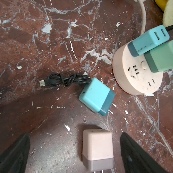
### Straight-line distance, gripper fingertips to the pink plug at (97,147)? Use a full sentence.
The distance from the fingertips to the pink plug at (97,147) is 0.081 m.

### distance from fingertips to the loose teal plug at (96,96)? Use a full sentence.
Right now, the loose teal plug at (96,96) is 0.085 m from the gripper tips.

